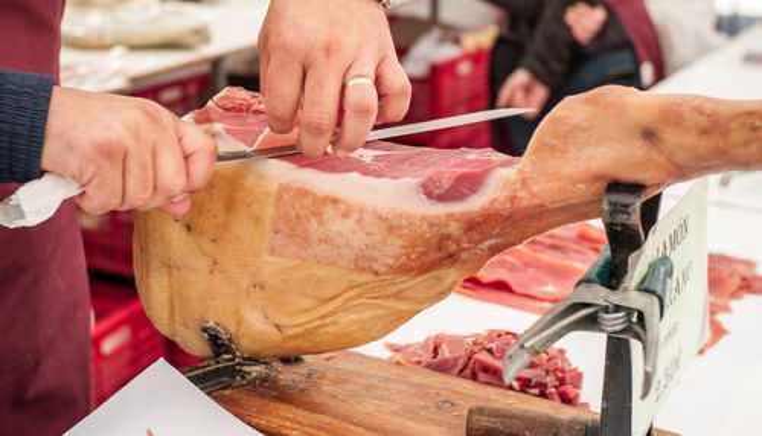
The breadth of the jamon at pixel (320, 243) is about 228 mm.
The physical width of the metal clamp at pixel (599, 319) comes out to 97 mm.
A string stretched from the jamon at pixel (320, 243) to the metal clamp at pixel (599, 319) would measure 255 mm.
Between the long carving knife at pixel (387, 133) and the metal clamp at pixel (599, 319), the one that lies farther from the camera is the long carving knife.
